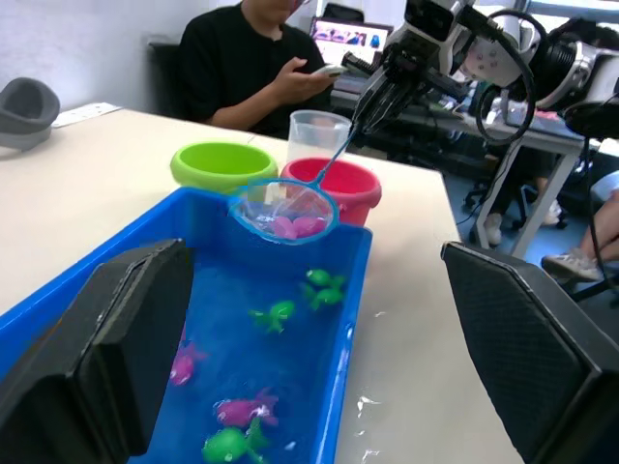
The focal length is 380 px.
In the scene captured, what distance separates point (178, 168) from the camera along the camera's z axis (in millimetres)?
391

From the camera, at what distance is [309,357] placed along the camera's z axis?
0.964 feet

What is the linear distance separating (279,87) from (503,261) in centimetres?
97.5

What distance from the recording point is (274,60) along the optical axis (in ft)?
3.38

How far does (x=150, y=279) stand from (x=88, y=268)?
0.22 m

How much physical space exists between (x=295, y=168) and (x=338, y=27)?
1195 millimetres

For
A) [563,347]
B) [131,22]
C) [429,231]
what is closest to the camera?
[563,347]

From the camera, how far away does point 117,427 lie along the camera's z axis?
0.07m

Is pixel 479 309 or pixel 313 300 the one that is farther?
pixel 313 300

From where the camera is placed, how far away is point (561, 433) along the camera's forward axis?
6.1 cm

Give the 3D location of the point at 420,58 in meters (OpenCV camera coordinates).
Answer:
(0.105, -0.159, 0.347)

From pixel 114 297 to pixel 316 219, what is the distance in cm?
23.8

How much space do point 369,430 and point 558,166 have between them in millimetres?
1231

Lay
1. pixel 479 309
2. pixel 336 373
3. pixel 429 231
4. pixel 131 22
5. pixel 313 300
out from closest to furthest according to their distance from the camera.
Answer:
pixel 479 309, pixel 336 373, pixel 313 300, pixel 429 231, pixel 131 22

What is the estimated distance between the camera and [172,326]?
8.3 centimetres

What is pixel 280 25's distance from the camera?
1031mm

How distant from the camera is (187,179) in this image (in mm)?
383

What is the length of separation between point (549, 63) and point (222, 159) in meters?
0.37

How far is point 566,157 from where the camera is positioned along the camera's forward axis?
115.3 cm

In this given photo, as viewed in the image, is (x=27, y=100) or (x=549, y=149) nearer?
(x=27, y=100)

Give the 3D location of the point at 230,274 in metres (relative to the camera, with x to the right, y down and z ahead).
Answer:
(-0.073, 0.042, 0.367)

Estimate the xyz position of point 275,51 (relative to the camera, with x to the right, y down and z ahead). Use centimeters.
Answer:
(-8.5, -48.5, 102.5)
